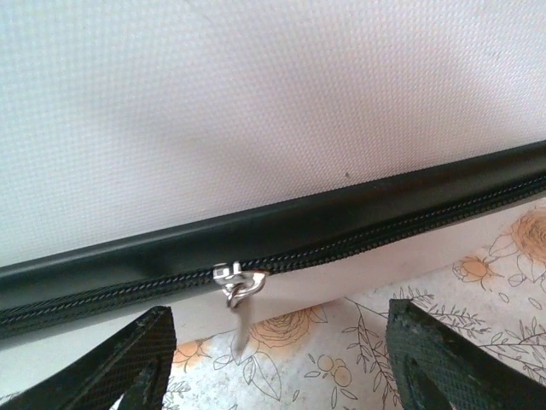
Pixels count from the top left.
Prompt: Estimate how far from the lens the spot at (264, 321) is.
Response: around 187 mm

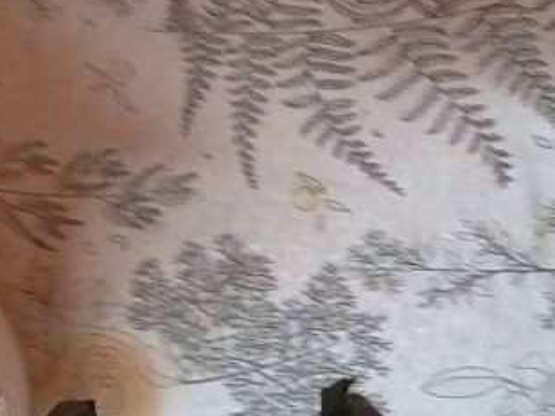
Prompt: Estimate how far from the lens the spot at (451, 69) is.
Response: around 207 mm

